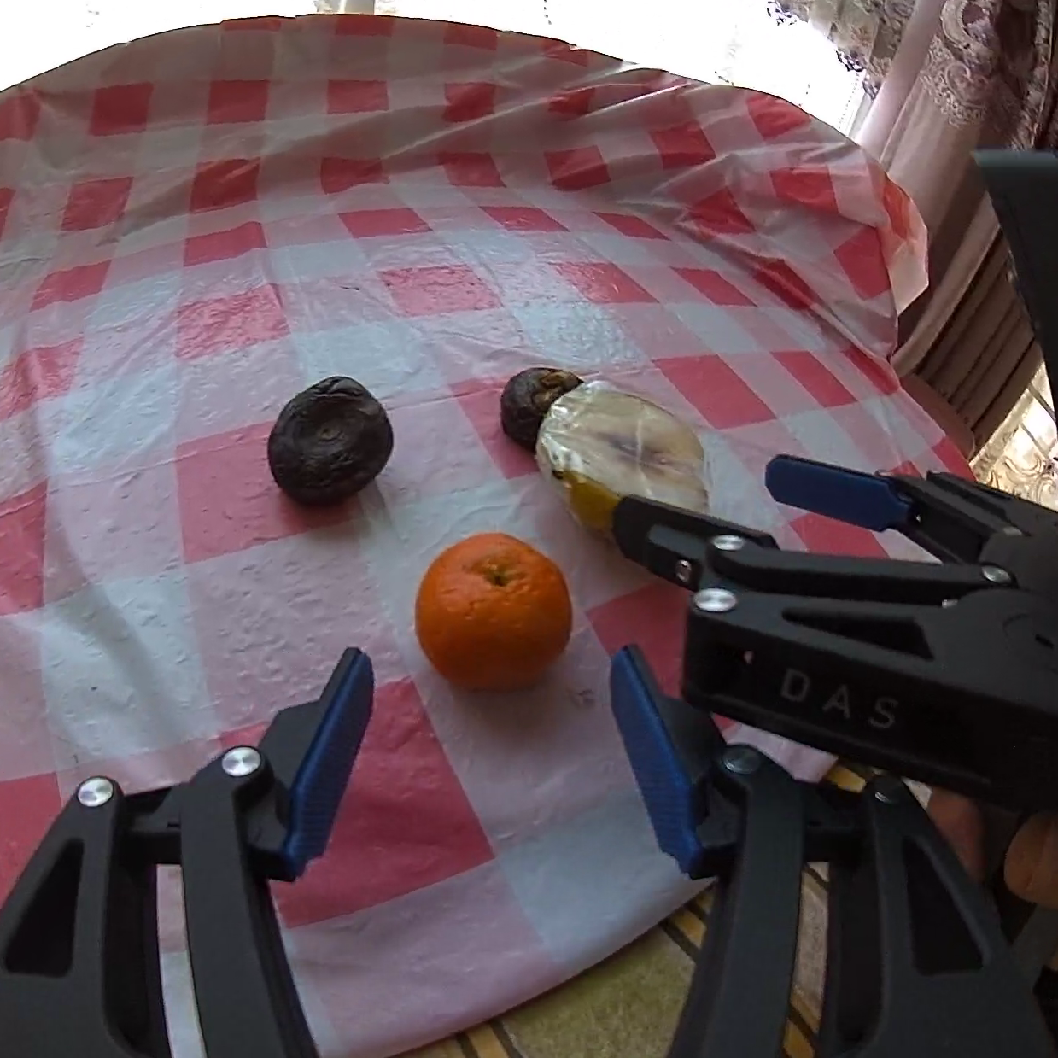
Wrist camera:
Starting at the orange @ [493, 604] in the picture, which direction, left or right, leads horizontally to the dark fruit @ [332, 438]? Left.
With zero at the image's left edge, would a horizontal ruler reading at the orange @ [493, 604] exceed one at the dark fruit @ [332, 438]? Yes.
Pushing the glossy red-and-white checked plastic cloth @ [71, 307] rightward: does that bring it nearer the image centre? Yes.
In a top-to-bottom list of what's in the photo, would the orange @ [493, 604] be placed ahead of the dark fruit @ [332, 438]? No.
